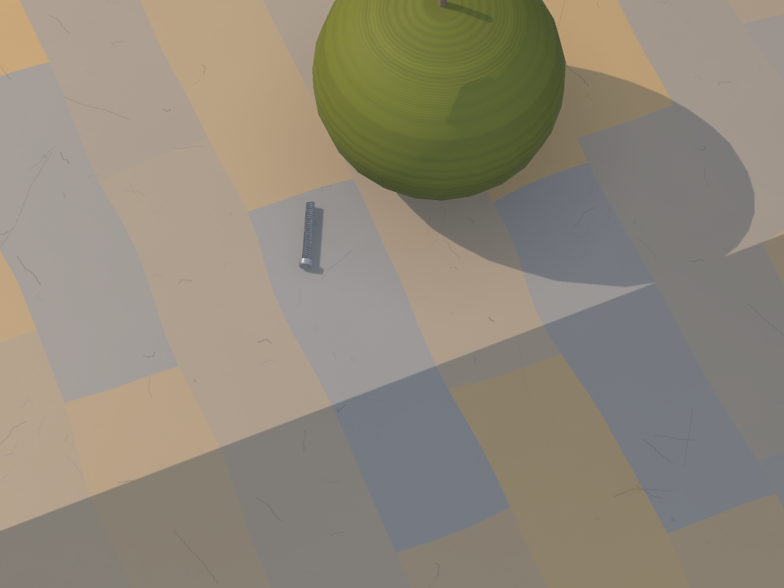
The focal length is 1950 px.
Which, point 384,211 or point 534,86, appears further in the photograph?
point 384,211

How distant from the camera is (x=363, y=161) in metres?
0.625

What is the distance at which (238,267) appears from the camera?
25.52 inches

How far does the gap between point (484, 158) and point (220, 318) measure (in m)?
0.103

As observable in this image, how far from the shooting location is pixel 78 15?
69.7 cm

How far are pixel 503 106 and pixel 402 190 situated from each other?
0.157 ft

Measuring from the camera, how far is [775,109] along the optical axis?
0.680 metres

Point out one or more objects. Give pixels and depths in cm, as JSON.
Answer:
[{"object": "bolt", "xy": [308, 237], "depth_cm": 65.0}]

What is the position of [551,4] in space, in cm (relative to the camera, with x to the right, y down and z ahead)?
(5.7, -10.4, 70.1)

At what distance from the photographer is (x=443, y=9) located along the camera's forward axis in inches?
23.82

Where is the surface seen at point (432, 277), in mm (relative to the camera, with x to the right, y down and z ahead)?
(13, -6, 647)

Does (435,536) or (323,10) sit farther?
(323,10)

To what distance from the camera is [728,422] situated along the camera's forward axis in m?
0.623

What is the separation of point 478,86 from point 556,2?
11.2 centimetres

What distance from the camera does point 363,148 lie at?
0.619 metres

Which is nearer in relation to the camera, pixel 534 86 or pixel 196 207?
pixel 534 86

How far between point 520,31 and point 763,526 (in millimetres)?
172

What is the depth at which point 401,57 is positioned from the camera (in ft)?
1.974
